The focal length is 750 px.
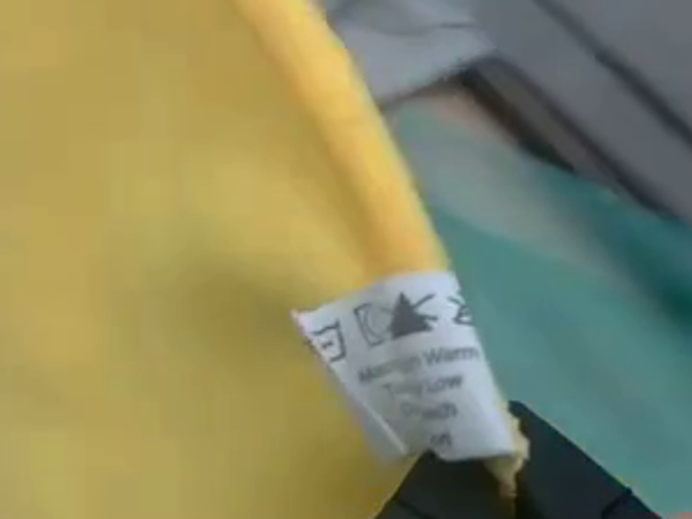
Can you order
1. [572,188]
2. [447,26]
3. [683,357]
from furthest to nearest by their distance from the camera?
[447,26] → [572,188] → [683,357]

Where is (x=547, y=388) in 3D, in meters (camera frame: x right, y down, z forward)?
(0.127, 0.081, 0.462)

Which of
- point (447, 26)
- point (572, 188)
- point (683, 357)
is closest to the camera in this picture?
point (683, 357)

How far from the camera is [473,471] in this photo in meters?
0.082

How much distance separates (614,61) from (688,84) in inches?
9.22

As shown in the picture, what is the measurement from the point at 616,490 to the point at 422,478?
2.0 cm

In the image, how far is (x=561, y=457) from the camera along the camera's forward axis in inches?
3.28

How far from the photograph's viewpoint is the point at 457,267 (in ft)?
1.665

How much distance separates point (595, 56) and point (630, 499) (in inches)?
92.21

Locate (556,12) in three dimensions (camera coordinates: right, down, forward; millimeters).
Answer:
(652, -757, 2317)

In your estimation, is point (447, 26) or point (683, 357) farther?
point (447, 26)

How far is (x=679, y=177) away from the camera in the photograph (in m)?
1.952

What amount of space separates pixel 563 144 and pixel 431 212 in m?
0.129

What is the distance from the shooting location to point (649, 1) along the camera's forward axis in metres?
2.444

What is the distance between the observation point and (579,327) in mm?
494

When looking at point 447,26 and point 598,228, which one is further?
point 447,26

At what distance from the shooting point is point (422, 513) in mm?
69

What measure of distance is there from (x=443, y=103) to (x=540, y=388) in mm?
254

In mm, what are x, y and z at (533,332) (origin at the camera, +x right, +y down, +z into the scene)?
(124, 48, 486)

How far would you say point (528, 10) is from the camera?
2.298 meters

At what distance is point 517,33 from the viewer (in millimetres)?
2217

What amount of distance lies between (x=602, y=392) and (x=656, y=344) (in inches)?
2.43
